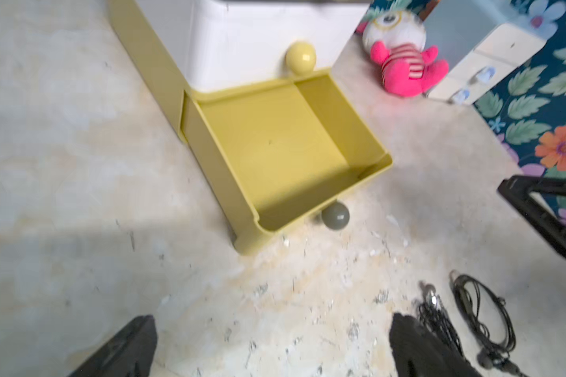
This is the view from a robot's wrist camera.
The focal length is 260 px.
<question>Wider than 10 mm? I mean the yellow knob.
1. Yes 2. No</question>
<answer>1</answer>
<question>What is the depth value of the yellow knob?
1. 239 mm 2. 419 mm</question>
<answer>1</answer>
